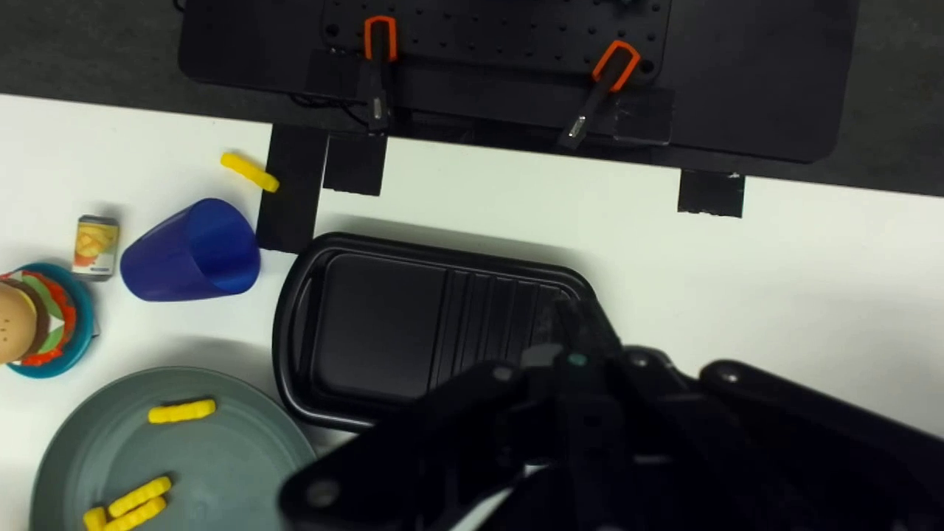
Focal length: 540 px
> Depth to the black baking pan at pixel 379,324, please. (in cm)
It's about 44.2 cm away.
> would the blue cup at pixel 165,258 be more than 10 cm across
No
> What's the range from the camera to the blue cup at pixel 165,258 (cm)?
The blue cup at pixel 165,258 sits about 40.1 cm away.
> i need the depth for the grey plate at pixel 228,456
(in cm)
I'd say 45.3 cm.
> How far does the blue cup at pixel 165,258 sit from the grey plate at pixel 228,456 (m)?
Close to 0.175 m.
